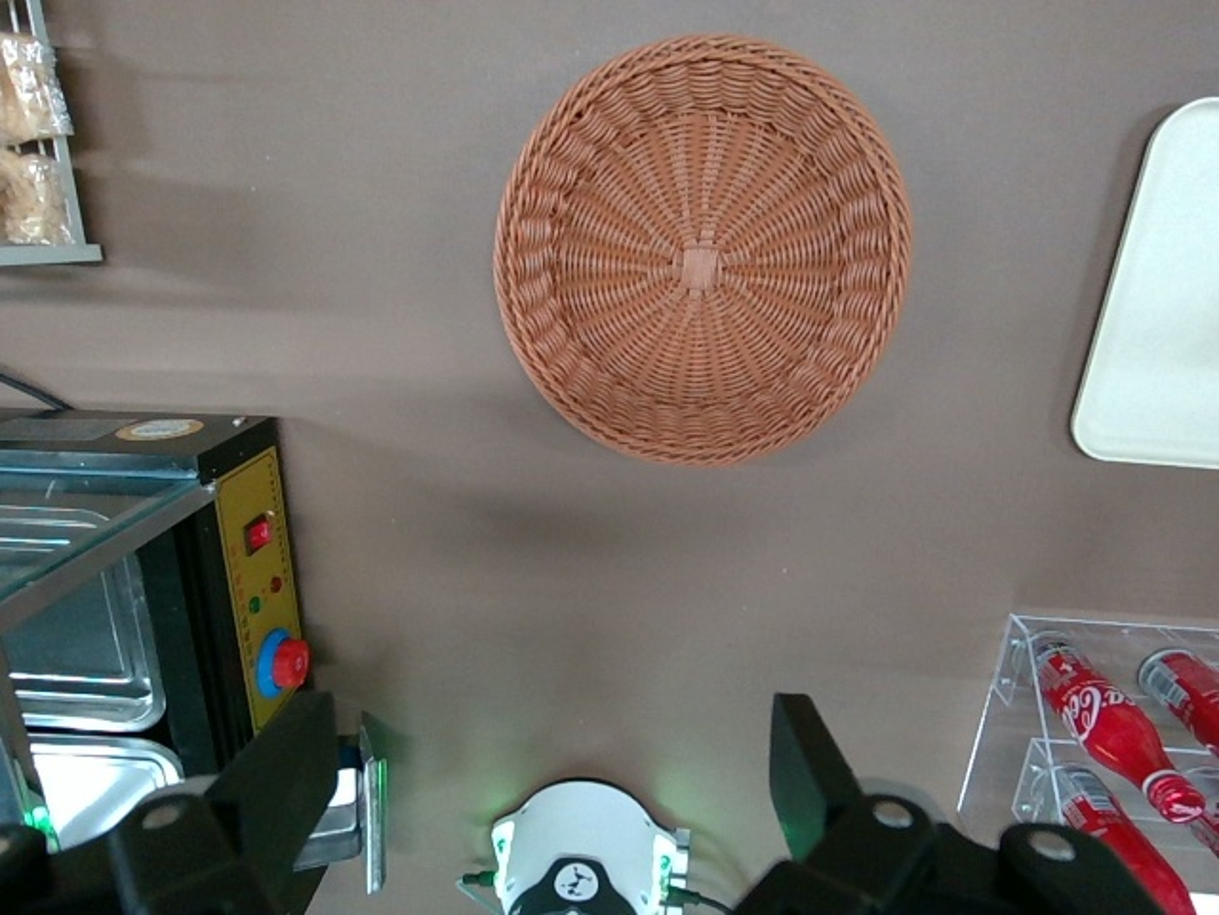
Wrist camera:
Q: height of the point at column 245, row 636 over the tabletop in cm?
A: 10.3 cm.
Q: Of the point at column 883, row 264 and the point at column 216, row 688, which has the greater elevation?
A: The point at column 216, row 688.
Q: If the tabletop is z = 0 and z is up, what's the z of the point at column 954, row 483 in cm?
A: 0.0 cm.
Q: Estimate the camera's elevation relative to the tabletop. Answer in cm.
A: 59.6 cm.
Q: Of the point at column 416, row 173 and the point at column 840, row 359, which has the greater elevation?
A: The point at column 840, row 359.
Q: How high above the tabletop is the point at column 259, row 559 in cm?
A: 6.6 cm.
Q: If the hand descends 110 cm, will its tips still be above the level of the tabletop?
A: No.
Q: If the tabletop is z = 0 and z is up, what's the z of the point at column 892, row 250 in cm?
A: 4.8 cm.
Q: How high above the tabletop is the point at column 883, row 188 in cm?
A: 4.7 cm.
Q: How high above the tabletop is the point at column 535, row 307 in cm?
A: 2.7 cm.
